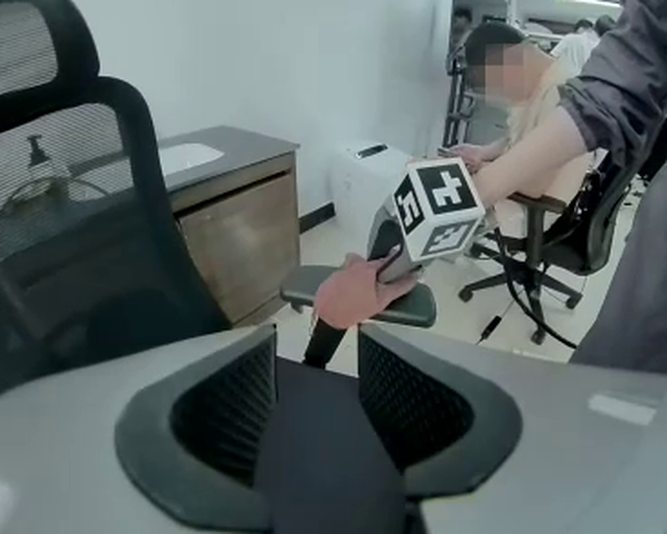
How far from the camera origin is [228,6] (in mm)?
735

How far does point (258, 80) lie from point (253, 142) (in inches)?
19.67

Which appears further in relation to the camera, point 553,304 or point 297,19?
point 553,304

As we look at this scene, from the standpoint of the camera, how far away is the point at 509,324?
4.006 ft

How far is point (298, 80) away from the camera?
1.16 metres

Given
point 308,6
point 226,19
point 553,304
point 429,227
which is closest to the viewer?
point 429,227

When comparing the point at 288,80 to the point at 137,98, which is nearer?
the point at 137,98

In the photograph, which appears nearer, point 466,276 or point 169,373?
point 169,373

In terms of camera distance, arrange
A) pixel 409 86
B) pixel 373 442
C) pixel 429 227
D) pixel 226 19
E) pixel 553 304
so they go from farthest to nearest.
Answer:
pixel 409 86
pixel 553 304
pixel 226 19
pixel 373 442
pixel 429 227

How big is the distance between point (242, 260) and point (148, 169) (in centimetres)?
48.5

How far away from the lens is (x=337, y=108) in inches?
56.03

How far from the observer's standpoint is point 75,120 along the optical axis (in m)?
0.24

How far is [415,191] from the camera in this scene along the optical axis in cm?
25.6

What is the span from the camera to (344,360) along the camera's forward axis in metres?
1.15

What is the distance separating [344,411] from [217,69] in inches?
48.41

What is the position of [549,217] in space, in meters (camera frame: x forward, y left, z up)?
(0.947, -0.875, 0.155)

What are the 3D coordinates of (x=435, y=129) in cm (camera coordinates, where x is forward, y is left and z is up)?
(238.5, -103.2, 130.7)

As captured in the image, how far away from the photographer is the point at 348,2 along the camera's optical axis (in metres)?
1.08

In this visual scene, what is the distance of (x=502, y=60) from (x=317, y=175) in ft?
3.75

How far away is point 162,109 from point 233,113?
0.32m

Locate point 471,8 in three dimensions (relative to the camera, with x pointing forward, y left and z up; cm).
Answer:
(134.7, -110.2, 185.4)

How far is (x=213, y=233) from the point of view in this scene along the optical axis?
0.70 metres

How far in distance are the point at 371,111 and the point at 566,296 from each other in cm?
164.3
